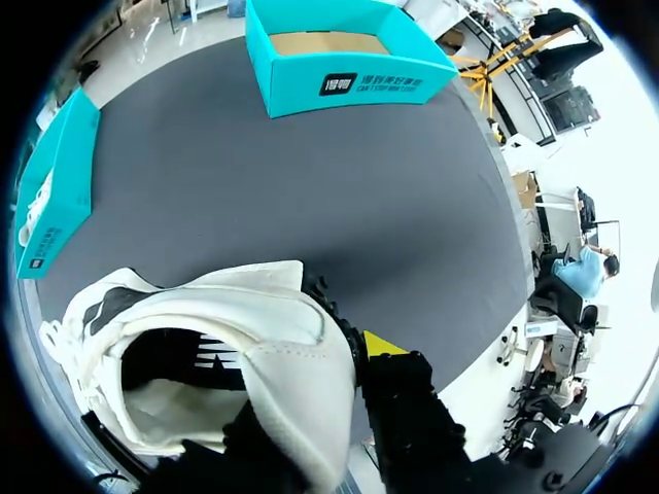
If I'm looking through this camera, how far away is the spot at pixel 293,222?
Roughly 0.318 m.

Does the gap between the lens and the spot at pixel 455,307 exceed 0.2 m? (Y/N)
Y.

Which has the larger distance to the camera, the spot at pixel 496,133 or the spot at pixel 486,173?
The spot at pixel 496,133.

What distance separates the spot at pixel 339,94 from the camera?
Roughly 0.302 m.

